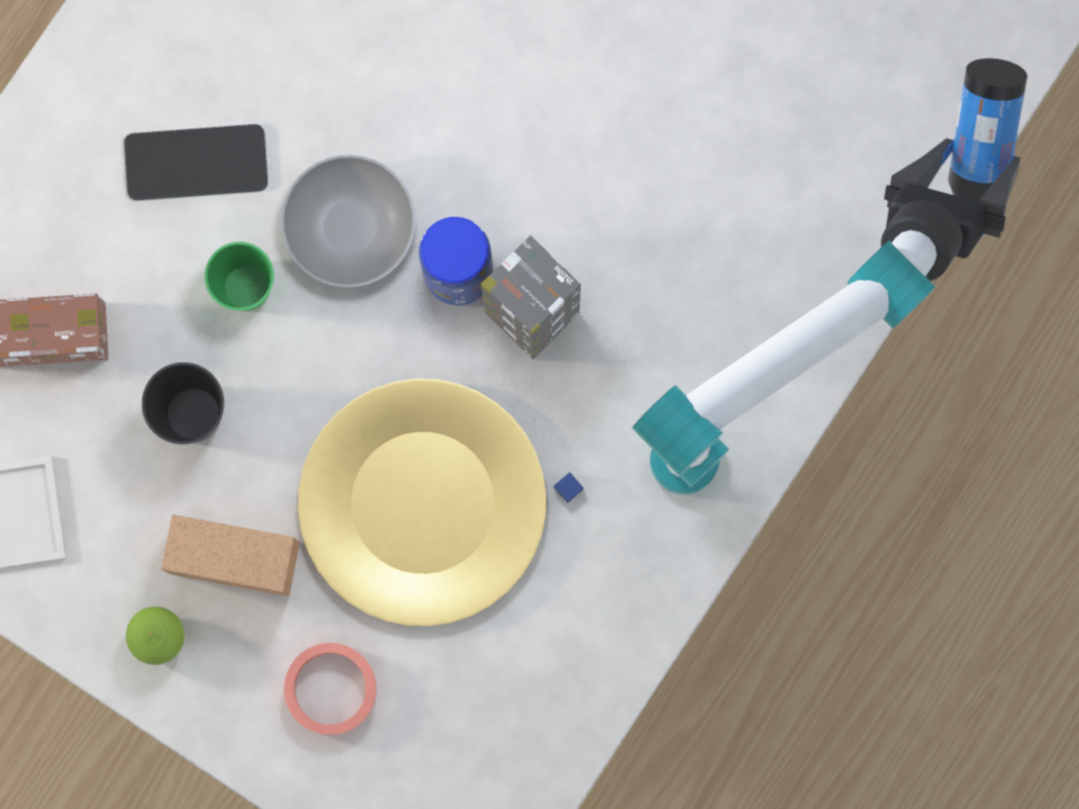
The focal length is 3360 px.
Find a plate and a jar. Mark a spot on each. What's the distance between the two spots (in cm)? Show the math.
Plate: pixel (422, 502), depth ≈ 358.1 cm
Jar: pixel (455, 260), depth ≈ 346.0 cm
Offset in the image plane ≈ 25.6 cm
Depth offset = 358.1 - 346.0 = 12.1 cm
Straight-line distance = √(offset in the image plane² + depth offset²) = √(25.6² + 12.1²) = 28.3 cm
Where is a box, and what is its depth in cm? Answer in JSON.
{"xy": [531, 297], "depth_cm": 339.6}
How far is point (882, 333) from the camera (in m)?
3.60
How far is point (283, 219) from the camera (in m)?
3.58
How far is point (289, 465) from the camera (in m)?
3.59
